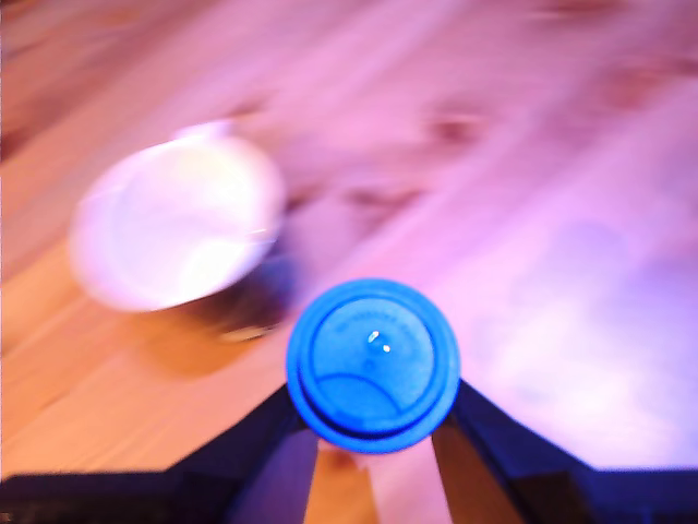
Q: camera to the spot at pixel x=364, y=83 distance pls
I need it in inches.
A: Approximately 12.8 inches.
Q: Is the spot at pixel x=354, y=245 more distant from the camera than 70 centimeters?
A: No.
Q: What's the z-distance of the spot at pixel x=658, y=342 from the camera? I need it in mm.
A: Approximately 231 millimeters.
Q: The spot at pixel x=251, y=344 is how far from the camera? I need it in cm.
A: The spot at pixel x=251, y=344 sits about 26.5 centimeters away.
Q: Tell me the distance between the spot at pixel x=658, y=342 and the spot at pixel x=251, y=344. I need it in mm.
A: Just about 199 millimeters.
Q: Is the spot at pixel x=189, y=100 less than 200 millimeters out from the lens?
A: No.
